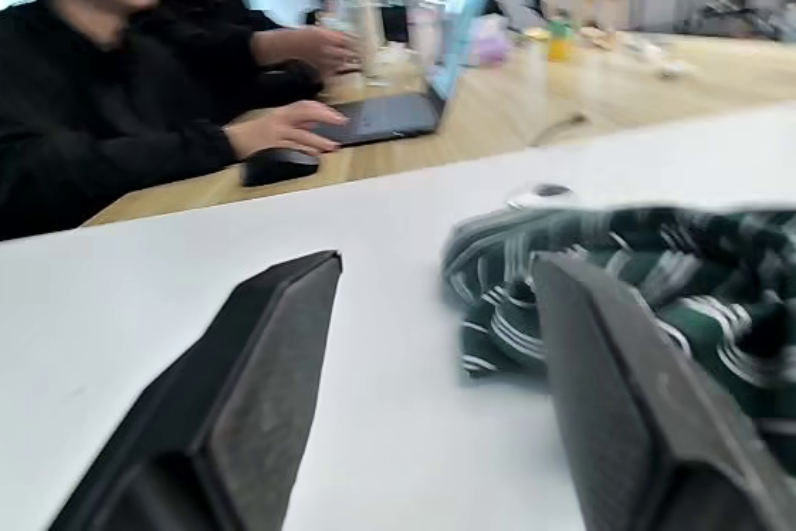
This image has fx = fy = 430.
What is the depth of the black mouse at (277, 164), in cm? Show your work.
Real size ~ 8.4 cm
Opposite edges: (242, 171), (314, 157)
Apparent size = sqrt((314 - 242)**2 + (171 - 157)**2) = 73 px
Distance from the camera = focal length * real size / apparent size = 430 * 8.4 / 73 = 49.5 cm
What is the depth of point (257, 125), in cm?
58.3
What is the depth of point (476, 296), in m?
0.224
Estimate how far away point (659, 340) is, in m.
0.064
